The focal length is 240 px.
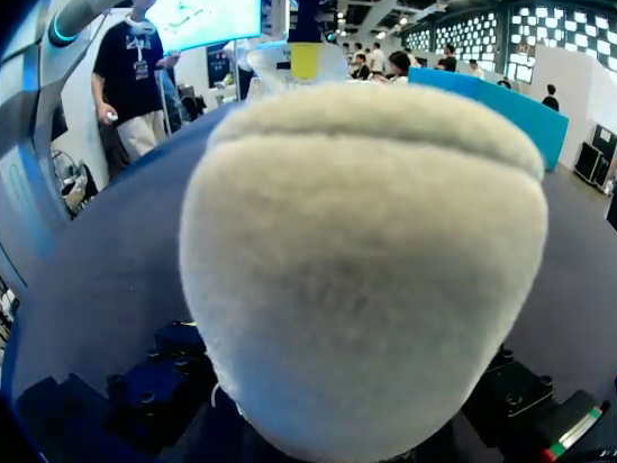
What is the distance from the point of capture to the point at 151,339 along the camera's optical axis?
11.7 cm

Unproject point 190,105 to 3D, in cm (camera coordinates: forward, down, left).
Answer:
(277.8, -180.3, 176.2)

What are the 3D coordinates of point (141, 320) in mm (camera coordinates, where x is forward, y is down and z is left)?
(127, 62, 119)

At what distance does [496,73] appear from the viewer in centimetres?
352.7

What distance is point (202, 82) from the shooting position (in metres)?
3.599

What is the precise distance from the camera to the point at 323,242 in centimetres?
3.5

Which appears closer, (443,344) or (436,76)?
(443,344)

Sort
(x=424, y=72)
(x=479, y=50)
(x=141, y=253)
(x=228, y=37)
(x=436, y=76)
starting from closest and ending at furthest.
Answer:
(x=141, y=253) < (x=436, y=76) < (x=424, y=72) < (x=228, y=37) < (x=479, y=50)

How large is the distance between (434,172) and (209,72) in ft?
16.989

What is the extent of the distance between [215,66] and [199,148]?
15.474ft

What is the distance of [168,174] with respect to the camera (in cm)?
30.7

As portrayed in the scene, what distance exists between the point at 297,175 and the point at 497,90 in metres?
0.430

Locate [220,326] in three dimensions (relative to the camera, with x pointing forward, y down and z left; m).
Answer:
(0.044, 0.020, 0.019)

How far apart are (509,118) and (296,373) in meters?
0.474

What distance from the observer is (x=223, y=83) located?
3.573m

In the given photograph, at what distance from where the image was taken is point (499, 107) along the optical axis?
0.849 feet

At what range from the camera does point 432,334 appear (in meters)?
0.034

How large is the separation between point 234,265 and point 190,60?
492.3 centimetres

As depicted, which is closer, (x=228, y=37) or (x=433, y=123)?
(x=433, y=123)

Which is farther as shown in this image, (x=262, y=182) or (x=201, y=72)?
(x=201, y=72)

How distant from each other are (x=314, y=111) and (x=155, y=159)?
0.465 m

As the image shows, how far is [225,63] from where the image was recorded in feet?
11.566

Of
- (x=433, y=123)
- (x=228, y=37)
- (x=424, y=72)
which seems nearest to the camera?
(x=433, y=123)
